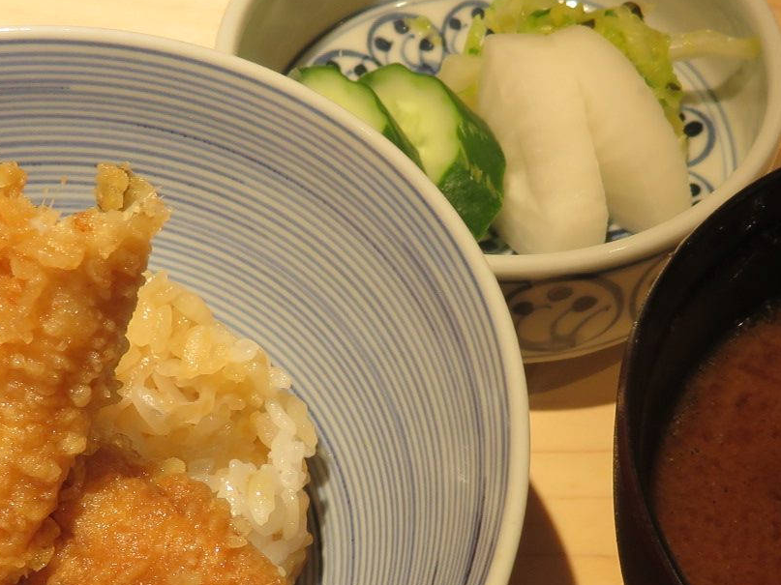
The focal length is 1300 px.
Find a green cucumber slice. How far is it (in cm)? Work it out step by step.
Location: (445, 142)
Opposite edges: (389, 66), (497, 213)
Size in pixels = sqrt((497 - 389)^2 + (213 - 66)^2) = 182 px
Physical size ≈ 3.3 cm
Distance = focal length * physical size / size in pixels = 1300 * 3.3 / 182 = 23.6 cm
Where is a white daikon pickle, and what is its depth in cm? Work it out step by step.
Location: (542, 144)
Opposite edges: (520, 35), (564, 248)
Size in pixels = sqrt((564 - 520)^2 + (248 - 35)^2) = 217 px
Physical size ≈ 4.1 cm
Distance = focal length * physical size / size in pixels = 1300 * 4.1 / 217 = 24.6 cm
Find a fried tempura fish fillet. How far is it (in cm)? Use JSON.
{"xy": [107, 523], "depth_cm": 17.2}
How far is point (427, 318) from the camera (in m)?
0.184
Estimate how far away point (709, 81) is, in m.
0.272
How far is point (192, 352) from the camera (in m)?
0.196
